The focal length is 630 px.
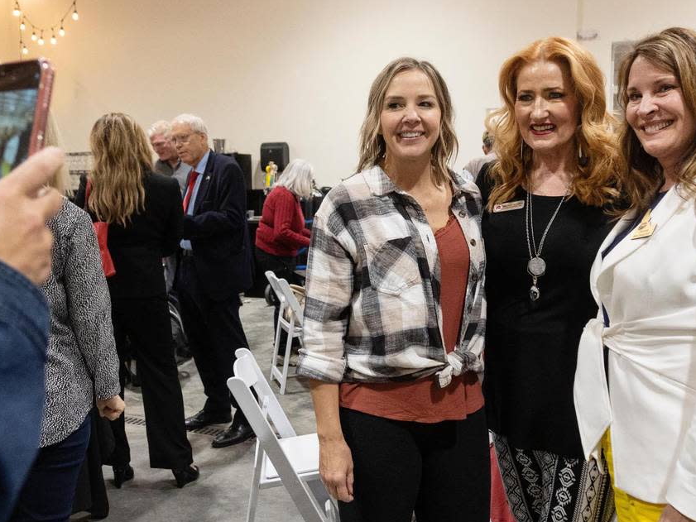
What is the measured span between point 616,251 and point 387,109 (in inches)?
24.5

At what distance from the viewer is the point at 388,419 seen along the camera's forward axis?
142cm

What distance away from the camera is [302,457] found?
225 cm

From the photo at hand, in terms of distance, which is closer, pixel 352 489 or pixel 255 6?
pixel 352 489

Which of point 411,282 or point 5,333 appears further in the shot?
point 411,282

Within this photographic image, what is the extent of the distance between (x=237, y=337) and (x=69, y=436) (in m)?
1.83

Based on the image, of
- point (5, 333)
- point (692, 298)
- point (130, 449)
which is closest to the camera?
point (5, 333)

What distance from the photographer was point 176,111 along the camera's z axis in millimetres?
8823

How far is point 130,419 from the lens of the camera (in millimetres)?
3809

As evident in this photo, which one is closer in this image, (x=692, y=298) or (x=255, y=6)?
(x=692, y=298)

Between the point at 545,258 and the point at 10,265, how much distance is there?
127 centimetres

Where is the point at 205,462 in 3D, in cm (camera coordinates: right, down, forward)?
(-73, 102, 321)

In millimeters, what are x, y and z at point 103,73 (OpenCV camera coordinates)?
(-3621, -2777, 9057)

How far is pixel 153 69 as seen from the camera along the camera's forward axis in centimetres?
886

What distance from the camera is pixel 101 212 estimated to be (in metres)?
2.64

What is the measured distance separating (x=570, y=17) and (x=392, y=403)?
704 centimetres

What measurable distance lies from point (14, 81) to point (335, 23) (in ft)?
26.6

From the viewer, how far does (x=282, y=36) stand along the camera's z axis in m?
8.33

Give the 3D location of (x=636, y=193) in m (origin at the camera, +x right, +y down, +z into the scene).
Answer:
(0.63, -0.15, 1.38)

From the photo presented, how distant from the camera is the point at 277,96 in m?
8.45

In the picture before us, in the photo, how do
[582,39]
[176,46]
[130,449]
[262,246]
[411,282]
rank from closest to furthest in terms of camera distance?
[411,282], [130,449], [262,246], [582,39], [176,46]

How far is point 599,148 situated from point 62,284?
4.68ft

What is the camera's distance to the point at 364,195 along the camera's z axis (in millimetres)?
1467
